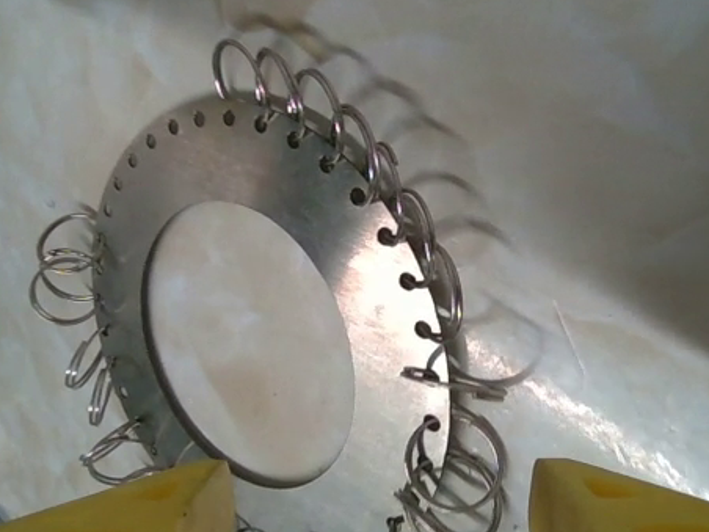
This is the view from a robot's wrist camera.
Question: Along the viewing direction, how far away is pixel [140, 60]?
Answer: 18.5 cm

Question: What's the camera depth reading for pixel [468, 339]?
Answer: 14.0 cm

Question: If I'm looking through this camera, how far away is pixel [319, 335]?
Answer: 16.6 cm

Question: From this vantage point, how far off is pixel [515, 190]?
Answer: 12.6 cm

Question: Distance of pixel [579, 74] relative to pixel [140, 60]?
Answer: 13.1 cm

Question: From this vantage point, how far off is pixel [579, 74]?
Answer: 11.4 cm

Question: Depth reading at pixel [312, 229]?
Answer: 15.8 cm

